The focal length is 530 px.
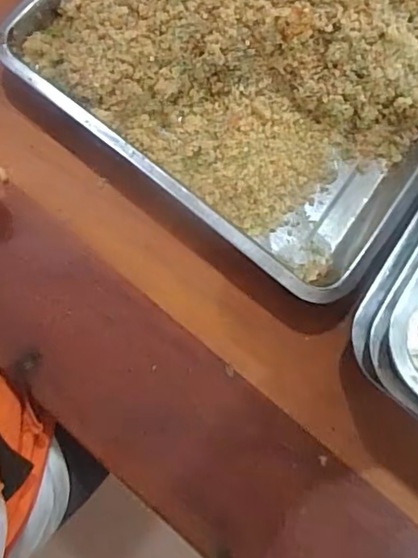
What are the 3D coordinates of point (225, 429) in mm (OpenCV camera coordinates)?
(11, 113, 477)

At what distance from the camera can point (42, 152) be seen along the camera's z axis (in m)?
0.47

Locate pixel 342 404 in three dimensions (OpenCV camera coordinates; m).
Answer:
(0.107, 0.095, 0.489)

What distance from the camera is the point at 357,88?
0.46 m

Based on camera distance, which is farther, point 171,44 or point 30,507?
point 30,507

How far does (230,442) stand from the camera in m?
0.48

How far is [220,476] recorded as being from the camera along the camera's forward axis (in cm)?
47.5

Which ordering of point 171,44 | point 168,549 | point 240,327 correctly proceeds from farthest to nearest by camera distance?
point 168,549
point 240,327
point 171,44

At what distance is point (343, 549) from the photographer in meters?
0.49

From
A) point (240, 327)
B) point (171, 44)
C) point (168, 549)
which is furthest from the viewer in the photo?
point (168, 549)

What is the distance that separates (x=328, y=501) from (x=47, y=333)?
0.26 metres

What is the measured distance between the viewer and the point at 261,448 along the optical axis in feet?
1.58

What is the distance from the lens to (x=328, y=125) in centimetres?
50.4

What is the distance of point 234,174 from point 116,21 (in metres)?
0.18

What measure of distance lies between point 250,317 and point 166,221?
112 mm

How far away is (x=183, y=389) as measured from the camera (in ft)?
1.56

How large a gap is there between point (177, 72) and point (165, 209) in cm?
12.8

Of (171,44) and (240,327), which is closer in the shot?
(171,44)

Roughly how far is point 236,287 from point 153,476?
0.16 meters

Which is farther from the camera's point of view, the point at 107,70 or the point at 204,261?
the point at 204,261

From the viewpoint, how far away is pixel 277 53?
454 millimetres

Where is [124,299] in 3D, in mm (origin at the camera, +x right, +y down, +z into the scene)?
(-76, 14, 486)

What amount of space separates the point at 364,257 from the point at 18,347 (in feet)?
0.99
